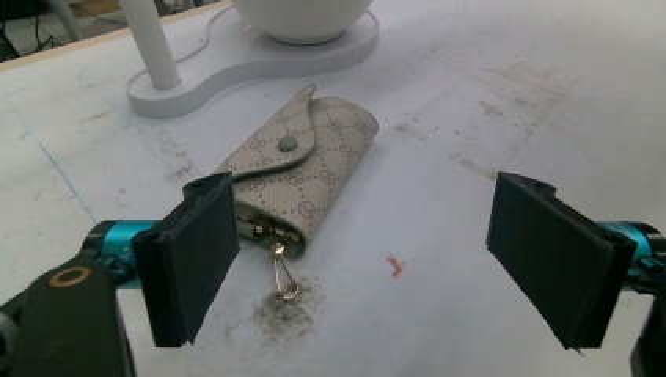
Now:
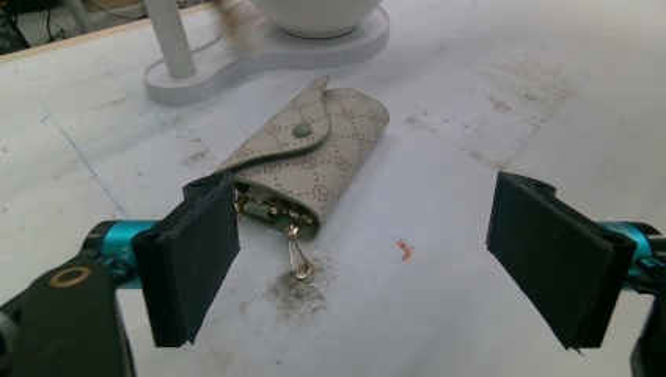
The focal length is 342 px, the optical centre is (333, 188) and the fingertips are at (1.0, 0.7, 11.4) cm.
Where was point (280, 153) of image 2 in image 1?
[264, 169]
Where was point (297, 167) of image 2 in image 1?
[282, 183]
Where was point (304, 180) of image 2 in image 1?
[289, 197]
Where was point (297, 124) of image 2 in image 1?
[282, 138]
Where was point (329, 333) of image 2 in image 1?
[317, 358]
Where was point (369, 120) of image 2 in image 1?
[357, 130]
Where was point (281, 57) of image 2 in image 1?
[268, 65]
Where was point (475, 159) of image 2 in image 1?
[466, 167]
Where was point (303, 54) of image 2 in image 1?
[291, 61]
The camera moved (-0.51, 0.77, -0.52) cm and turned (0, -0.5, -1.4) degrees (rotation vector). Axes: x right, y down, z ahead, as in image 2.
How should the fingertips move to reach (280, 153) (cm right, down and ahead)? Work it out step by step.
In image 1: (264, 169)
Lens distortion: small
With the camera's turn undone = (264, 169) rotated by (0, 0.5, 1.4) degrees = (268, 167)
Disparity in y = 167 - 153 = 14 px
Pixels from centre = 167 - 188 = -21 px
Depth = (focal length · move down - pixels from centre · move ahead) / disparity = (342 · 0.77 - (-21) · (-0.52)) / 14 = (263.34 - 10.92) / 14 = 252.42 / 14 = 18.0 cm
Right of the camera = (x - centre x) · depth / focal length = (280 - 333) · 18.0 / 342 = -2.8 cm
Down from the camera = (y - centre y) · depth / focal length = (153 - 188) · 18.0 / 342 = -1.8 cm
From the fingertips = (right, down, depth) - fingertips = (-2.8, -1.8, 18.0) - (1.0, 0.7, 11.4) = (-3.8, -2.5, 6.6) cm
Between the fingers? no
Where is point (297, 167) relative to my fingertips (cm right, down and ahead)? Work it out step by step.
In image 1: (282, 183)
Lens distortion: small
With the camera's turn undone = (282, 183) rotated by (0, 0.5, 1.4) degrees = (285, 182)
Disparity in y = 182 - 167 = 15 px
Pixels from centre = 182 - 188 = -6 px
Depth = (focal length · move down - pixels from centre · move ahead) / disparity = (342 · 0.77 - (-6) · (-0.52)) / 15 = (263.34 - 3.12) / 15 = 260.22 / 15 = 17.3 cm
Right of the camera = (x - centre x) · depth / focal length = (297 - 333) · 17.3 / 342 = -1.8 cm
Down from the camera = (y - centre y) · depth / focal length = (167 - 188) · 17.3 / 342 = -1.1 cm
From the fingertips = (right, down, depth) - fingertips = (-1.8, -1.1, 17.3) - (1.0, 0.7, 11.4) = (-2.8, -1.8, 5.9) cm
Between the fingers? no
